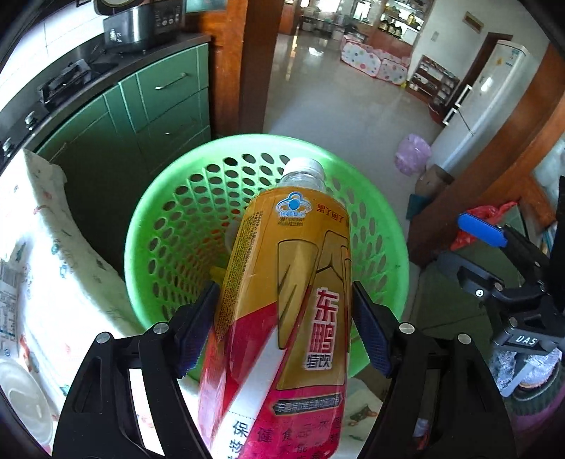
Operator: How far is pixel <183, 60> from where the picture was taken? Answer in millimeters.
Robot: About 529 millimeters from the camera.
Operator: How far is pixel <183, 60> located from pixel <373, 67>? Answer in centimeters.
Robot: It comes to 317.0 centimeters.
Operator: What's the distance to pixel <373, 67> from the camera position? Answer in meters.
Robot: Roughly 2.446 meters.
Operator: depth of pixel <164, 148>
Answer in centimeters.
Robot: 73.6 centimeters, roughly.
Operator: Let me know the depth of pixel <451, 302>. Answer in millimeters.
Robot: That's 716 millimeters.
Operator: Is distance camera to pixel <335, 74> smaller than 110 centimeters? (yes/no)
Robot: no
